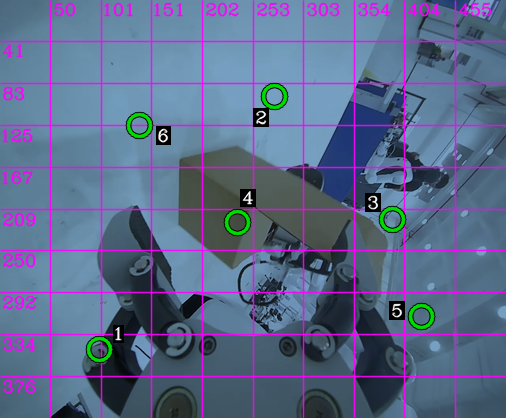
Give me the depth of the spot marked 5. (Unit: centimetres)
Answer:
456.2 cm
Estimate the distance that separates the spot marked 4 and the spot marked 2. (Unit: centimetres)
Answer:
16.9 cm
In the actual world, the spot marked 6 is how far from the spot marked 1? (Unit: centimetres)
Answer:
12.1 cm
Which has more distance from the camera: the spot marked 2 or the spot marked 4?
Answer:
The spot marked 2
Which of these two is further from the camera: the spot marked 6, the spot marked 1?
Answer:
The spot marked 6
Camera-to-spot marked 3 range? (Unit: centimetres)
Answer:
648.1 cm
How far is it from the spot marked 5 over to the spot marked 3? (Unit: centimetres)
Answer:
319.8 cm
